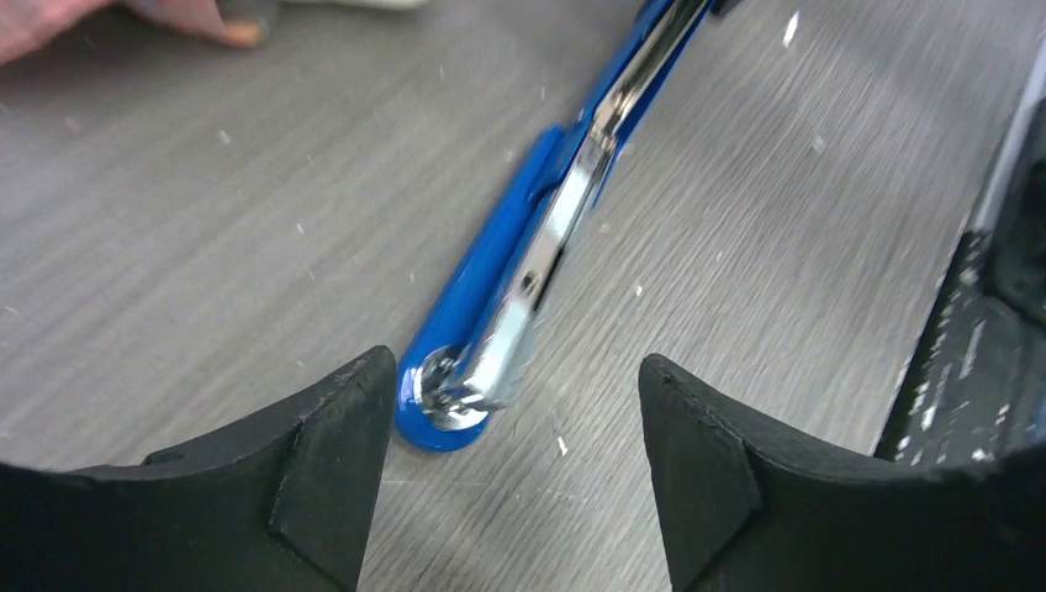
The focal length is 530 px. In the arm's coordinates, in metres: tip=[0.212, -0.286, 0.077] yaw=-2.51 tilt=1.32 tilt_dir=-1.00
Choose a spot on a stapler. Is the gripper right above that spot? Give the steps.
Stapler: pixel (494, 265)
Where the gripper would land: (489, 401)
Offset right in the image ≈ 0.002 m
Offset up in the image ≈ 0.058 m
Image right, in the arm's axes = (cos(yaw), sin(yaw)) = (cos(-2.51), sin(-2.51)) = (-0.807, -0.590)
Image up, in the arm's axes = (-sin(yaw), cos(yaw)) = (0.590, -0.807)
Move = offset right · image right + offset up · image up = 0.002 · (-0.807, -0.590) + 0.058 · (0.590, -0.807) = (0.033, -0.048) m
Goal = tip + move = (0.212, -0.286) + (0.033, -0.048) = (0.245, -0.334) m
Length of the move = √(0.033² + (-0.048)²) = 0.058 m
Lined up (within 0.02 m)? 0.058 ≥ 0.02, so no
